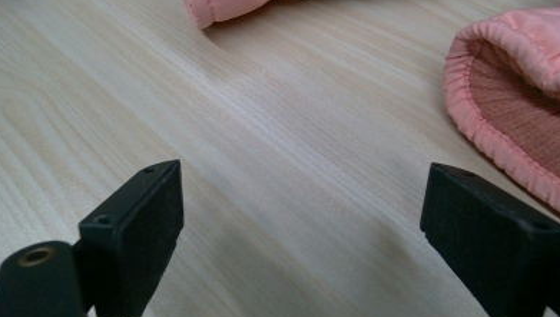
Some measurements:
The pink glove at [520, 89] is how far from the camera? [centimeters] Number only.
11.2
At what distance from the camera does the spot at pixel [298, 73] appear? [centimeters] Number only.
14.7
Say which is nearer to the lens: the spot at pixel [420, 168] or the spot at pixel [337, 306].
spot at pixel [337, 306]
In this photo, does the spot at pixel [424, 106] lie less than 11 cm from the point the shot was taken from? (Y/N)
N
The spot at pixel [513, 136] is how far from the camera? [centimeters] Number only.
11.7
